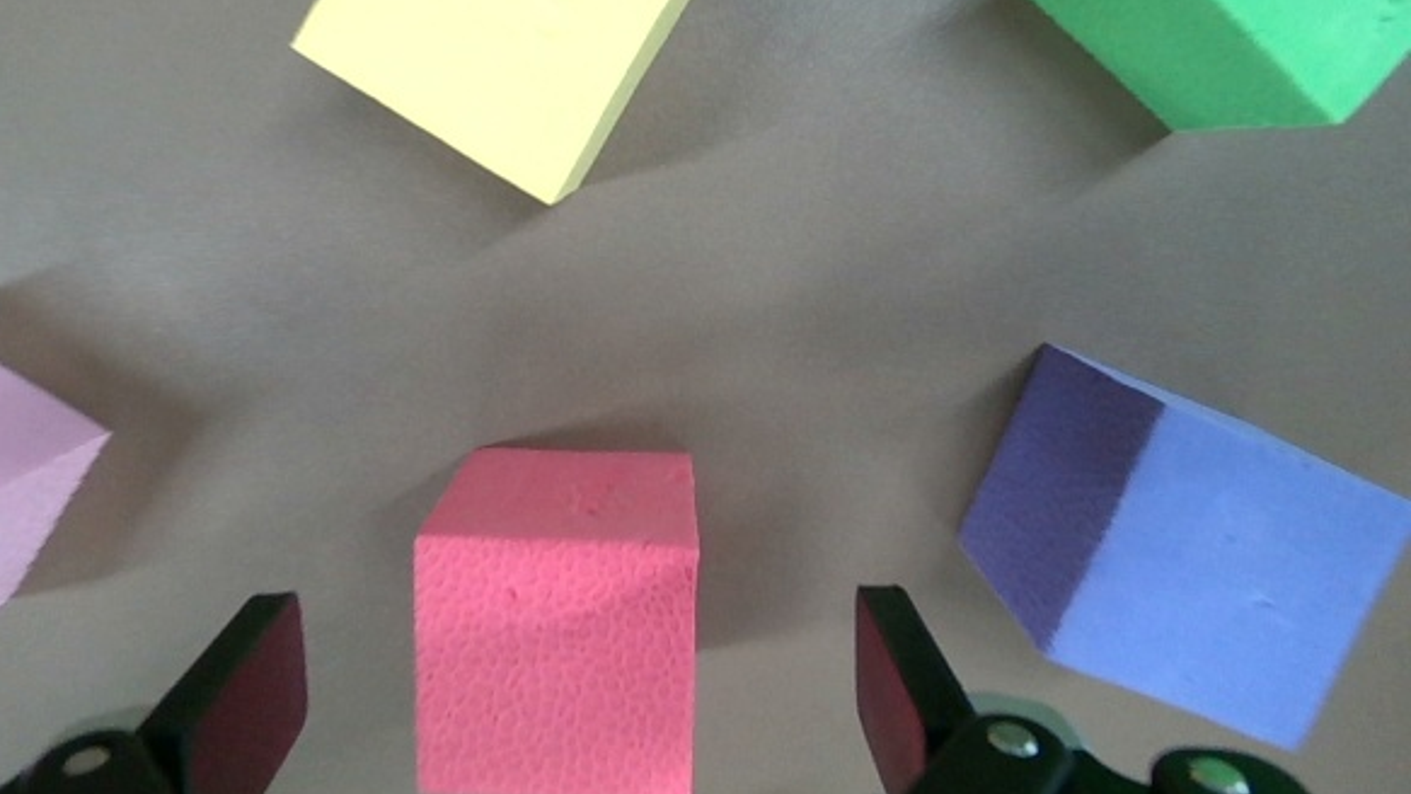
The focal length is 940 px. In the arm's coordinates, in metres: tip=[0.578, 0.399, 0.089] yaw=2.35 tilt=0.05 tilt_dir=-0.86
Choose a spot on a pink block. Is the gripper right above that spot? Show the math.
Pink block: at (557, 557)
Where the gripper would land: (599, 518)
Offset right in the picture ~ -0.008 m
Offset up in the picture ~ -0.004 m
Picture right, in the arm's axes = (cos(yaw), sin(yaw)) = (cos(2.35), sin(2.35)) = (-0.703, 0.711)
Picture up, in the arm's axes = (-sin(yaw), cos(yaw)) = (-0.711, -0.703)
Move = offset right * picture right + offset up * picture up = -0.008 * (-0.703, 0.711) + (-0.004) * (-0.711, -0.703) = (0.008, -0.003) m
Goal = tip + move = (0.578, 0.399) + (0.008, -0.003) = (0.586, 0.396) m
Length of the move = sqrt(0.008**2 + (-0.003)**2) = 0.009 m
Lined up (within 0.02 m)? 0.009 < 0.02, so yes
